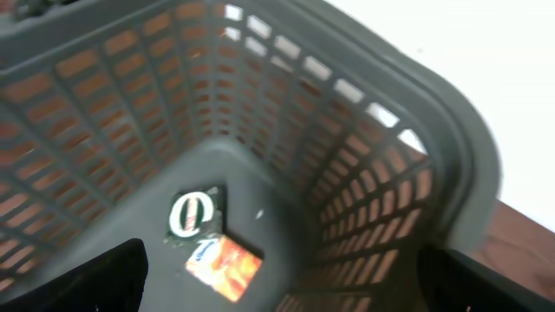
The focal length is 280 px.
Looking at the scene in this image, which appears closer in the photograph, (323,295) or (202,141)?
(323,295)

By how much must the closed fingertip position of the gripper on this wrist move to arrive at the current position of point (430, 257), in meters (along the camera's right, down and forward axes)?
(0.047, -0.003, -0.010)

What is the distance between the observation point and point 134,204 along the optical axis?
363 mm

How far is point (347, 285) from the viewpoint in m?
0.212

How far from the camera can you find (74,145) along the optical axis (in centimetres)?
25.1

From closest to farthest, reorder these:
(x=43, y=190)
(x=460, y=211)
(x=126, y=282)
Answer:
(x=126, y=282), (x=460, y=211), (x=43, y=190)

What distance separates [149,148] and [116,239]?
0.394 feet

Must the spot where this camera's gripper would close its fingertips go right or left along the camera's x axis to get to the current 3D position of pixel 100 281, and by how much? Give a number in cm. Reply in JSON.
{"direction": "left", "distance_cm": 4.7}

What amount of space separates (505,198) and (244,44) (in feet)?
1.695

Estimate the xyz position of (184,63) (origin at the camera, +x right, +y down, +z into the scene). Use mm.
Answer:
(-100, -98, 295)

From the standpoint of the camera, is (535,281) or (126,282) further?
(535,281)

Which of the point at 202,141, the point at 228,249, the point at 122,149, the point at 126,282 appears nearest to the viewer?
the point at 126,282

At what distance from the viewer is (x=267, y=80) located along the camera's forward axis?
29.9 centimetres

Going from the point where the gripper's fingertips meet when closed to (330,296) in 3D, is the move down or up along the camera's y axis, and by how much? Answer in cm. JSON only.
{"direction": "down", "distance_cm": 7.8}

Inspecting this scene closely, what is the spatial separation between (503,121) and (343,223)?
11.24 inches

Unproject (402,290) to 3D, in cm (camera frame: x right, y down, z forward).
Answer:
(6.5, 7.1, 14.8)

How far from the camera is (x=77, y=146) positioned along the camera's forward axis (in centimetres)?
25.5

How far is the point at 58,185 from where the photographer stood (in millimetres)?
263

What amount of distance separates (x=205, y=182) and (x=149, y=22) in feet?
0.719

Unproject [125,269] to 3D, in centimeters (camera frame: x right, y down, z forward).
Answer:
(-4.7, 3.4, 8.5)

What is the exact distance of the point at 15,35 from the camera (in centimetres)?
17.1

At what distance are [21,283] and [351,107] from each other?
0.389 m

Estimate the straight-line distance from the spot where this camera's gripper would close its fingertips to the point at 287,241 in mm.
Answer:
288

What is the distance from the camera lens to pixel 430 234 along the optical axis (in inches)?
6.43

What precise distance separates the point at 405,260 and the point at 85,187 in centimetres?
30.7

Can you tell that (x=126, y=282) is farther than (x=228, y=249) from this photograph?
No

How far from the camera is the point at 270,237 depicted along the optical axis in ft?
1.222
